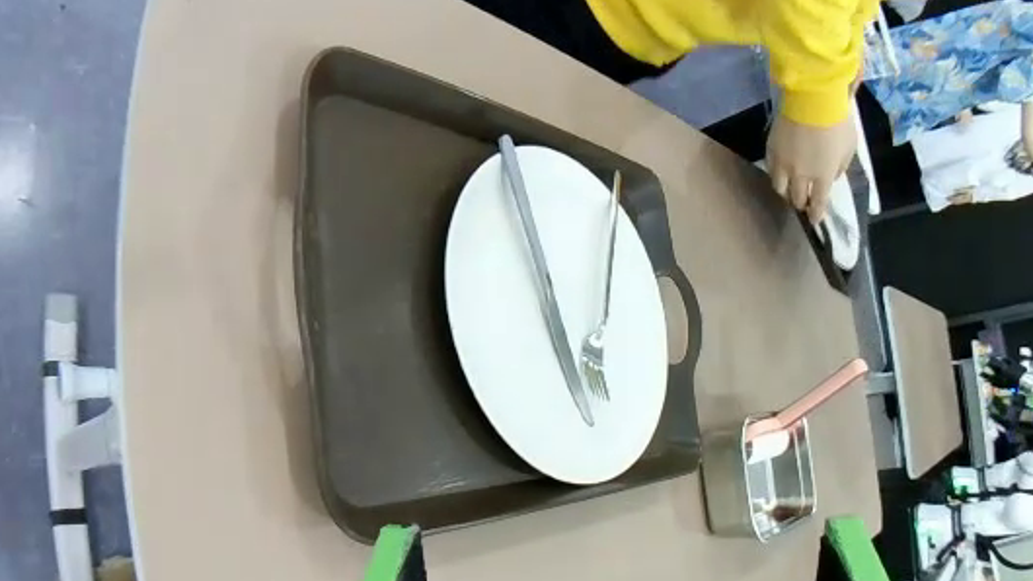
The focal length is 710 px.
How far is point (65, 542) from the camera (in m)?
0.85
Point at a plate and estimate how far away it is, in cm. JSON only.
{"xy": [503, 344], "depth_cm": 46.8}
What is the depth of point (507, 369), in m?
0.47
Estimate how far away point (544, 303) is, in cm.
50.8
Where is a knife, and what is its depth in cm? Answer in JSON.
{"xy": [511, 172], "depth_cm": 48.9}
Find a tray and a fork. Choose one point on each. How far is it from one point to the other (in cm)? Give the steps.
Tray: pixel (394, 139), depth ≈ 43.6 cm
Fork: pixel (595, 344), depth ≈ 55.4 cm
Offset across the image ≈ 18.6 cm
Depth offset = 55.4 - 43.6 = 11.8 cm
Distance = sqrt(offset across the image^2 + depth offset^2) = sqrt(18.6^2 + 11.8^2) = 22.0 cm
